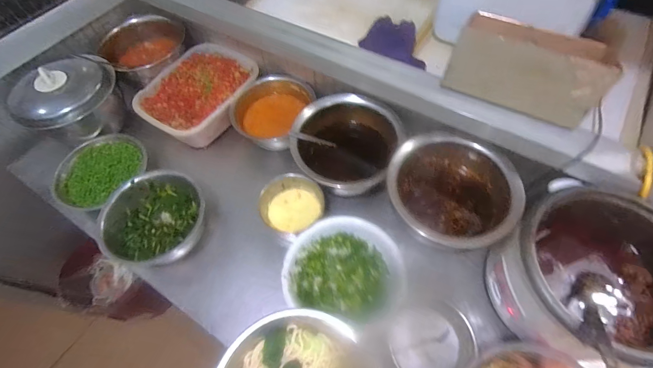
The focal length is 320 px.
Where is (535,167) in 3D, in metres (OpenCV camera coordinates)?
(0.421, -0.033, 0.637)

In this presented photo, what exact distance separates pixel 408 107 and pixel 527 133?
25.0 centimetres

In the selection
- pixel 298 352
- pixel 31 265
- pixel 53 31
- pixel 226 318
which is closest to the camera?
pixel 298 352

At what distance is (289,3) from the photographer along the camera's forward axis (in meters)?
0.91

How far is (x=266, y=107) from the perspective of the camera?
92.4 centimetres

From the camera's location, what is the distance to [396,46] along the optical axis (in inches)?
28.70

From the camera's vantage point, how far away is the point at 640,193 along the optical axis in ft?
1.77

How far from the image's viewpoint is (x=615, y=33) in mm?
790

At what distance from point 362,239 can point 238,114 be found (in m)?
0.48

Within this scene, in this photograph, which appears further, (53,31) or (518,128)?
(53,31)

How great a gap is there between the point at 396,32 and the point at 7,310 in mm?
1645

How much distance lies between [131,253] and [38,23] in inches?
27.13

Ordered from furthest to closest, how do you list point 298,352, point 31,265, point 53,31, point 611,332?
1. point 31,265
2. point 53,31
3. point 611,332
4. point 298,352

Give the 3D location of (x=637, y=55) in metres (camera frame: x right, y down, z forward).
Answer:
(0.727, -0.300, 0.741)

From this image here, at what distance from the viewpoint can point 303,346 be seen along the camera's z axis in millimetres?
478

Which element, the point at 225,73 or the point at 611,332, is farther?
the point at 225,73

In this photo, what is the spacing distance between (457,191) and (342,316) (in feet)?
1.26

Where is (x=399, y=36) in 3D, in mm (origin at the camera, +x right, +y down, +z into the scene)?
(174, -352, 757)

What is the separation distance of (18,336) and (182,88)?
3.870ft

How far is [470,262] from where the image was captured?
0.70m

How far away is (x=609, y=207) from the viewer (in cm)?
57.8

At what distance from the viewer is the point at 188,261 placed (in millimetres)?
745

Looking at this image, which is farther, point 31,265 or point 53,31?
point 31,265
